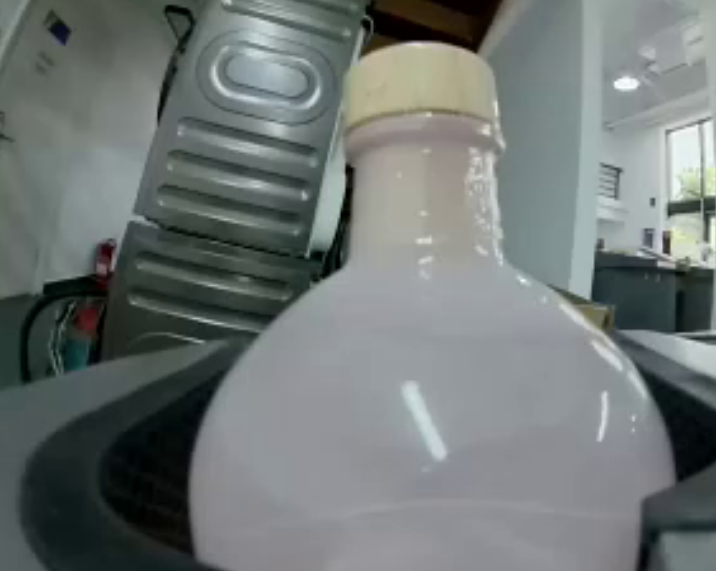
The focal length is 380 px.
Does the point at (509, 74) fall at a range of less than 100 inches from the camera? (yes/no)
Yes.

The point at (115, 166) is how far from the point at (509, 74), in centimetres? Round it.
Close to 318 centimetres.

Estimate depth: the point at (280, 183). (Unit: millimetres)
999 millimetres from the camera.

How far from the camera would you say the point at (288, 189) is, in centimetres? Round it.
Its depth is about 100 centimetres.

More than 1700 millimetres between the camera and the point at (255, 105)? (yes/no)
No.

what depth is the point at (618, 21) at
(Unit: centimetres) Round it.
Its depth is about 180 centimetres.

